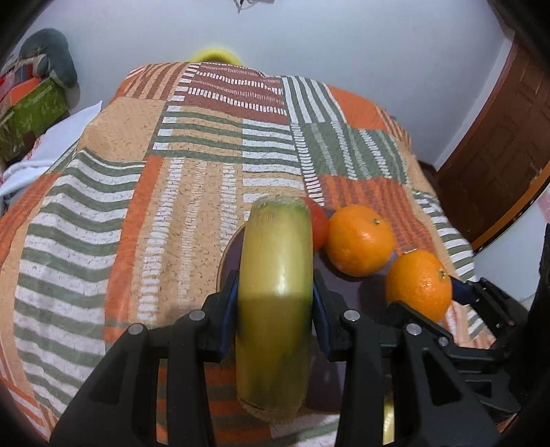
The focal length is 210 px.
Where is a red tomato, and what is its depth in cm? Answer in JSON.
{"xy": [318, 224], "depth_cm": 16.8}
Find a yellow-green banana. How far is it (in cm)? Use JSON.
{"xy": [275, 309], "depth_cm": 8.3}
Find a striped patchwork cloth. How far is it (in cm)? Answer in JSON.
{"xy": [138, 206], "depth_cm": 16.8}
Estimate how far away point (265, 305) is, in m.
0.084
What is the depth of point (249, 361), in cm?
8.1
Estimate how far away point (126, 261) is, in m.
0.135
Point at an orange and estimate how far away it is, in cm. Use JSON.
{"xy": [359, 241], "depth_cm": 16.1}
